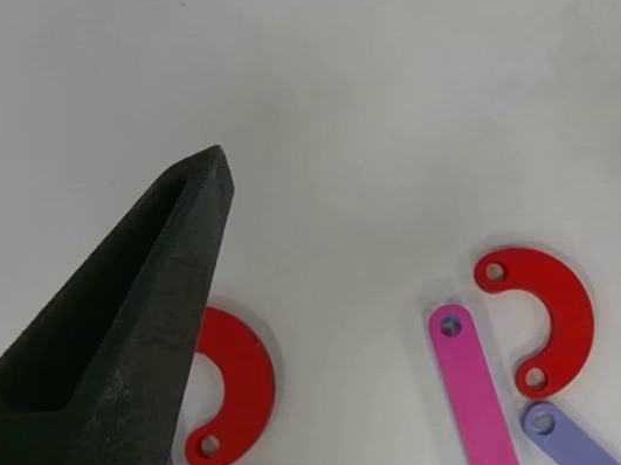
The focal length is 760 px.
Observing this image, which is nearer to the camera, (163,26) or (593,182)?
(593,182)

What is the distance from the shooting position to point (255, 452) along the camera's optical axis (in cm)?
33.7

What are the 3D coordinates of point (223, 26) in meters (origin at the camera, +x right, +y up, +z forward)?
(-0.039, 0.098, 0.371)

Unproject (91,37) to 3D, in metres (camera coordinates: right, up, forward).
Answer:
(-0.099, 0.092, 0.378)

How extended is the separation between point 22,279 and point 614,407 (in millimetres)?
267

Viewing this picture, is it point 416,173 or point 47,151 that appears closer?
point 416,173

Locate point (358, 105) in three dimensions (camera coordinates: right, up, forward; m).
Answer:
(0.024, 0.060, 0.356)

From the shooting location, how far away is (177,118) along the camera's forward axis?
0.366 metres

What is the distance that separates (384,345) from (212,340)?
0.240 ft

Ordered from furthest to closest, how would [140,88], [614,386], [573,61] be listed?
[140,88] > [573,61] > [614,386]

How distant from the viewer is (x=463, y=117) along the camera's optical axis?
1.146 ft

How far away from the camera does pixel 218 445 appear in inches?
13.24

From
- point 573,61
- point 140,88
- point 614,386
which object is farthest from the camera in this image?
point 140,88

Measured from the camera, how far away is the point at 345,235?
34.7cm

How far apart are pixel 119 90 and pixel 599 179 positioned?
0.227 metres

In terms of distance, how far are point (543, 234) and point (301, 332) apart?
118 mm

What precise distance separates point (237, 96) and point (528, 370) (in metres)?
0.183

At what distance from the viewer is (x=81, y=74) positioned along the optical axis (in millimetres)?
375

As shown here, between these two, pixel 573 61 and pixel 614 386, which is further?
pixel 573 61

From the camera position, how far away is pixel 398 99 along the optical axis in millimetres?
355

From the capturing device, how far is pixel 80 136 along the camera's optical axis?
370mm

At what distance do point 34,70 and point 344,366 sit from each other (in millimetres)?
198

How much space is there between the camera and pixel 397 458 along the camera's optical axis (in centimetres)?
32.9
